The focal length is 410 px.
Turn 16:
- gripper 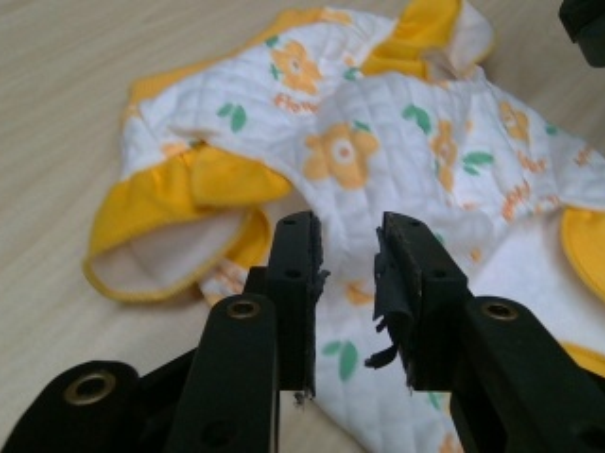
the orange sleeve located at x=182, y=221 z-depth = 158 millimeters
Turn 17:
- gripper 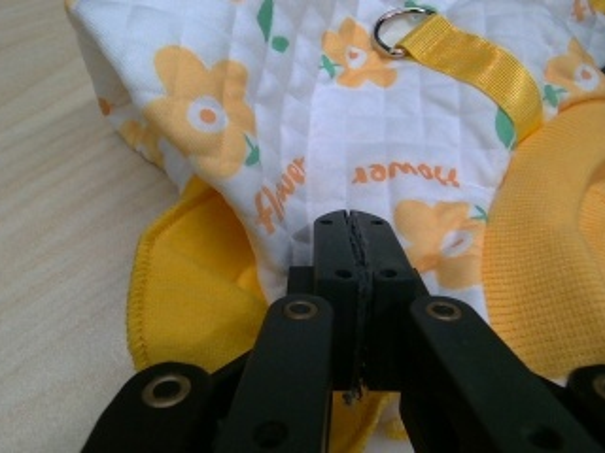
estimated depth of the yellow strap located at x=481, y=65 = 121 millimeters
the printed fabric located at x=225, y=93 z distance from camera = 93 millimeters
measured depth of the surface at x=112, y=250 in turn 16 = 165 millimeters
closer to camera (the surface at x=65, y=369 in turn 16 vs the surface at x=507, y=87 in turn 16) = The surface at x=65, y=369 in turn 16
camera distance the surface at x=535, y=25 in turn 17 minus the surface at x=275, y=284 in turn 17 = 36 millimeters
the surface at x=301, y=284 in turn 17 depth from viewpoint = 85 millimeters
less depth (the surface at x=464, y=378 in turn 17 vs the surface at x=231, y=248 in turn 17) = The surface at x=464, y=378 in turn 17
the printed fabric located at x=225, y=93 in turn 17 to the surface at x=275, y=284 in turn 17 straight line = 45 millimeters
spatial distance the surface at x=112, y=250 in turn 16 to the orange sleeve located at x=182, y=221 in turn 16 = 32 millimeters
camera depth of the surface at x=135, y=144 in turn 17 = 132 millimeters
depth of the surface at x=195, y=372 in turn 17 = 61 millimeters
